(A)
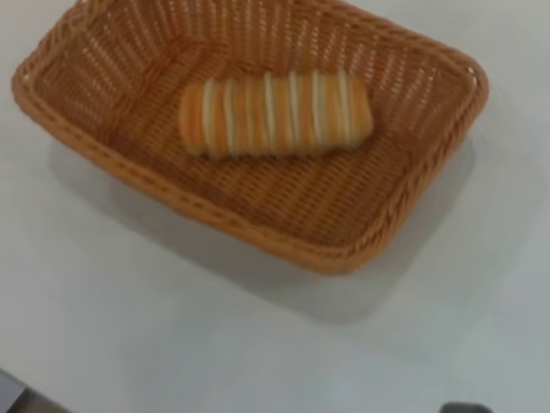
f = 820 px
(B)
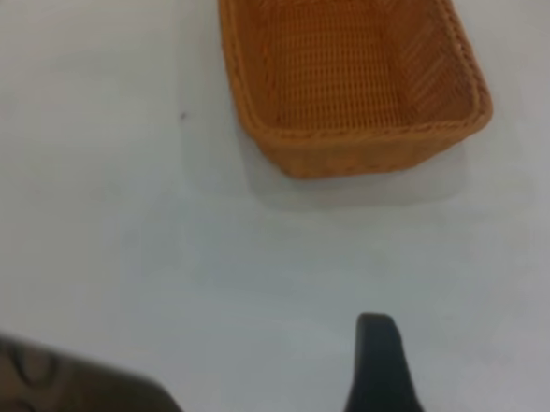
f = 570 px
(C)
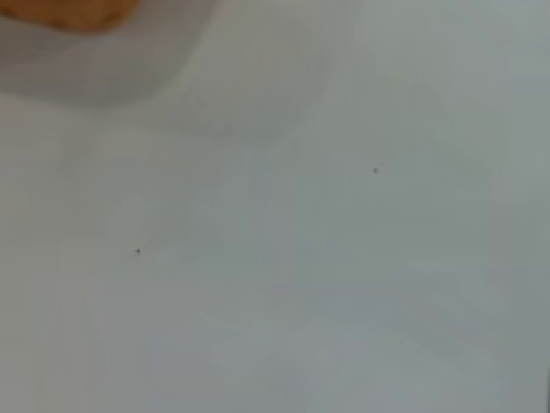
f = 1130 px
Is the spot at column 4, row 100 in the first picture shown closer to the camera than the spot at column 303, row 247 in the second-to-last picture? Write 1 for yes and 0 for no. 0
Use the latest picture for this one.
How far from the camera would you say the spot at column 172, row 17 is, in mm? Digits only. 520
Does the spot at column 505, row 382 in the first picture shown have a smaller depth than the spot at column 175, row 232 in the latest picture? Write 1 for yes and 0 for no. 0
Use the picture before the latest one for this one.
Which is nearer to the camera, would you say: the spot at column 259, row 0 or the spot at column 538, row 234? spot at column 538, row 234
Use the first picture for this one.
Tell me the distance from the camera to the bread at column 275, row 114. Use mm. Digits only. 606
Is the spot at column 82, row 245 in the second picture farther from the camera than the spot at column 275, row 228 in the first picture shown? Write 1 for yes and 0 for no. 0
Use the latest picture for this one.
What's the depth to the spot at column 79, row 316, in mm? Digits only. 454
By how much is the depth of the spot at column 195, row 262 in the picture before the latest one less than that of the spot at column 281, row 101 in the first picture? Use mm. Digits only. 135
